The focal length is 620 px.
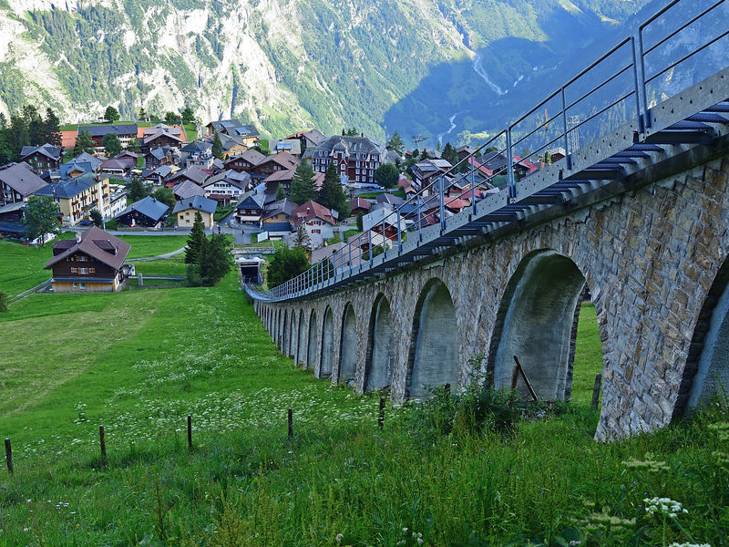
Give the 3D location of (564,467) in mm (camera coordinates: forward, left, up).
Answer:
(6169, -1890, -1849)

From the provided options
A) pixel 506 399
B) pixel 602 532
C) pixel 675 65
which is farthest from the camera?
pixel 506 399

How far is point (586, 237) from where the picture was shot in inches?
422

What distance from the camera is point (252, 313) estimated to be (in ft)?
190

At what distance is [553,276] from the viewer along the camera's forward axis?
13334mm

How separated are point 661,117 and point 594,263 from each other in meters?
3.33

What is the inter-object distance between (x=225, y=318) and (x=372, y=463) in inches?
1883

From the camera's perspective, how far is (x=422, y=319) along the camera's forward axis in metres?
18.9

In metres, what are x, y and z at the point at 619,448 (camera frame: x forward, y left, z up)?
(7.13, -2.77, -1.92)

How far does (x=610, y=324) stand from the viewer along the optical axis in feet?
33.0

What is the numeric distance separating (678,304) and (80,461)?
12.7 meters

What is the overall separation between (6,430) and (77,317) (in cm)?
3288

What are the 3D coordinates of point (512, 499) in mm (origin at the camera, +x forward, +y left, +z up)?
(4997, -1136, -1756)

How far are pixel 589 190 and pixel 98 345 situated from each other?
134ft

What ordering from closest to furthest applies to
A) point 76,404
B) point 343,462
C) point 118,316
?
1. point 343,462
2. point 76,404
3. point 118,316

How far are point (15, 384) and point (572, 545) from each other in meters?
37.3

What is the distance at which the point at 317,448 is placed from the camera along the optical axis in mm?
11290

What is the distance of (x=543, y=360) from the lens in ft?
47.1

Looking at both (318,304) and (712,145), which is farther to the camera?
(318,304)

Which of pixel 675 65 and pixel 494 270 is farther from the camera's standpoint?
pixel 494 270

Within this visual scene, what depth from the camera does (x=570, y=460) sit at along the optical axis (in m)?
6.56

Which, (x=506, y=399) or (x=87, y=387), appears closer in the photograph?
(x=506, y=399)

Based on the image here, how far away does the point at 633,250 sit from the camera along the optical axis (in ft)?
31.0
